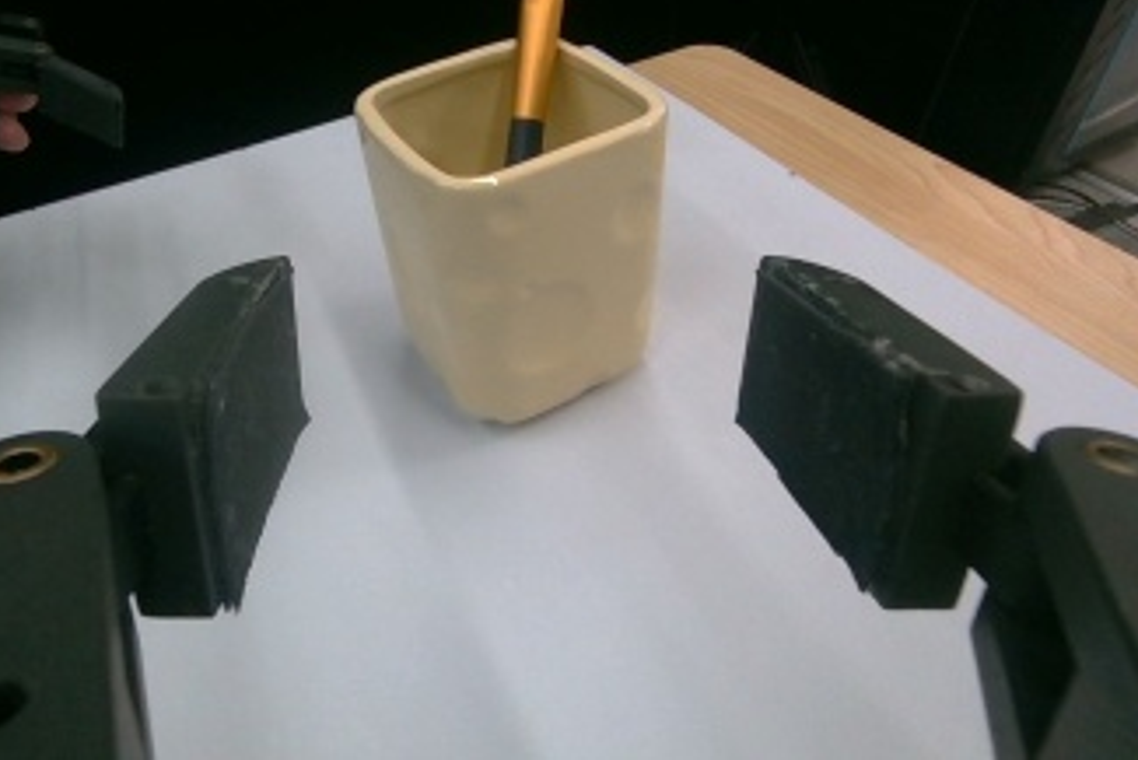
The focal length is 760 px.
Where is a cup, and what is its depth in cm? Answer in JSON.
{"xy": [523, 243], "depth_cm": 22.7}
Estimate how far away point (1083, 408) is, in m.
0.27
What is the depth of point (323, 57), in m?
1.12
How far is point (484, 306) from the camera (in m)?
0.24
